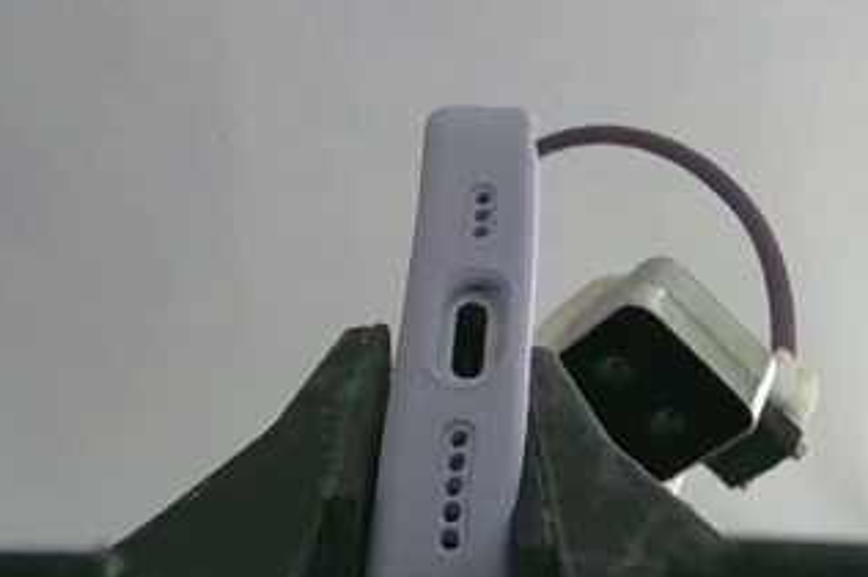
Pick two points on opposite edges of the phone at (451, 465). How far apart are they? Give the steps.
Actual span ≈ 1.2 cm
Opposite edges: (381, 462), (520, 469)
Span in pixels = √((520 - 381)² + (469 - 462)²) = 139 px
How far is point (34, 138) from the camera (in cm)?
81.4
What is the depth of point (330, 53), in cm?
82.3
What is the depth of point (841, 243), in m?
0.920
